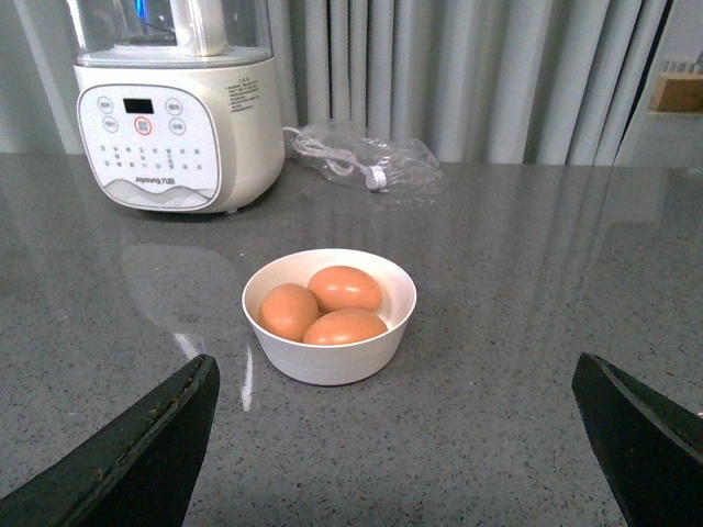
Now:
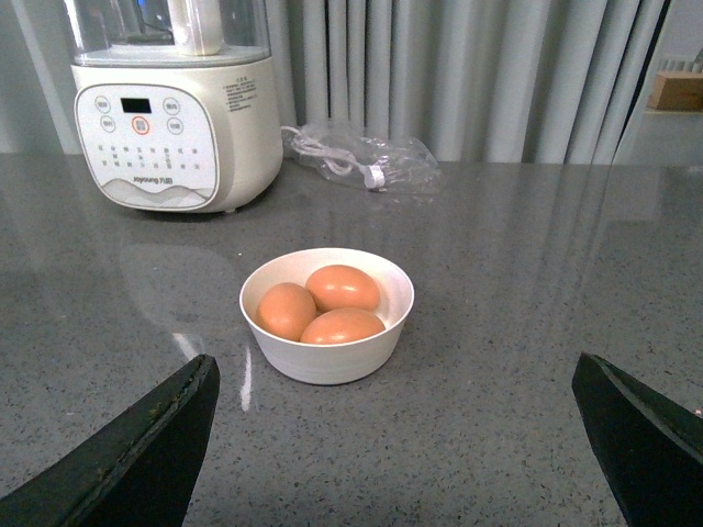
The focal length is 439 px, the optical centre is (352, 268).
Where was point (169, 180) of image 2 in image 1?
[171, 181]
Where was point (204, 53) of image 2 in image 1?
[207, 53]
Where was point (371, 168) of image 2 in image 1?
[373, 169]
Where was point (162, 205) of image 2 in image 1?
[164, 206]
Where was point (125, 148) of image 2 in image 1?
[127, 149]
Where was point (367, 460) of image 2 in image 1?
[369, 461]
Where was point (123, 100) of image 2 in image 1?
[126, 100]
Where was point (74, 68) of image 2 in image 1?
[76, 69]
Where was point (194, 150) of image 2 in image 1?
[197, 151]
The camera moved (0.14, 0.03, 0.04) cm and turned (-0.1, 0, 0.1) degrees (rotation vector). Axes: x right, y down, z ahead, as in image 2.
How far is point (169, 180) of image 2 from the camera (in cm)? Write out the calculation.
Same point in image 1: (171, 181)
Lens distortion: small
Without the rotation = (171, 181) rotated by (0.1, 0, -0.1) degrees = (171, 181)
Shift in x = 171 - 169 = 2 px, too small to triangulate
Depth by eye ≈ 46.8 cm
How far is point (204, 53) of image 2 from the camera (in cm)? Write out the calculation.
Same point in image 1: (207, 53)
Lens distortion: small
Without the rotation = (207, 53) rotated by (0.1, 0, -0.1) degrees = (206, 52)
Shift in x = 206 - 204 = 2 px, too small to triangulate
Depth by eye ≈ 44.3 cm
